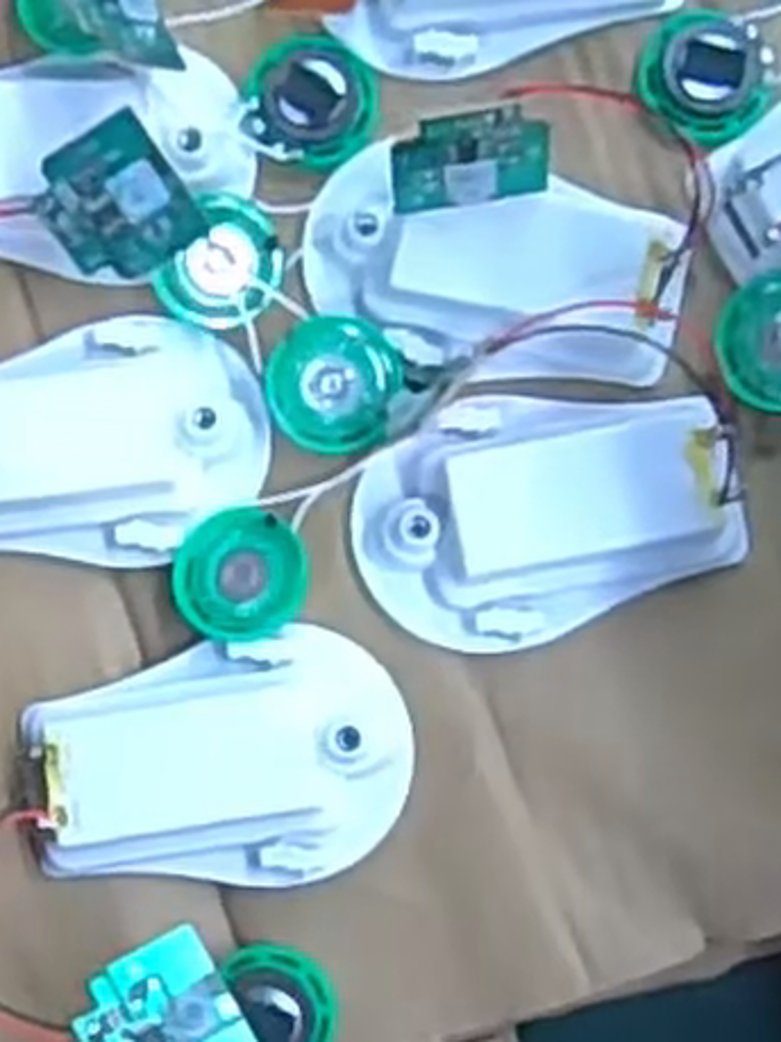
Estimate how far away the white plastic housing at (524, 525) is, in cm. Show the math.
Edges: (353, 560), (732, 465)
Real size ≈ 8.1 cm
Size in pixels = √((732 − 353)² + (560 − 465)²) = 391 px
Focal length ≈ 1670 px
Distance from the camera = focal length × real size ÷ size in pixels = 1670 × 8.1 ÷ 391 = 34.6 cm
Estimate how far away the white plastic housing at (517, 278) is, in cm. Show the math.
Edges: (303, 232), (680, 314)
Real size ≈ 8.0 cm
Size in pixels = √((680 − 303)² + (314 − 232)²) = 386 px
Distance from the camera = focal length × real size ÷ size in pixels = 1670 × 8.0 ÷ 386 = 34.6 cm
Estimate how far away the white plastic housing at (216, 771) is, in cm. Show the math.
Edges: (37, 822), (416, 741)
Real size ≈ 8.1 cm
Size in pixels = √((416 − 37)² + (822 − 741)²) = 388 px
Distance from the camera = focal length × real size ÷ size in pixels = 1670 × 8.1 ÷ 388 = 34.9 cm
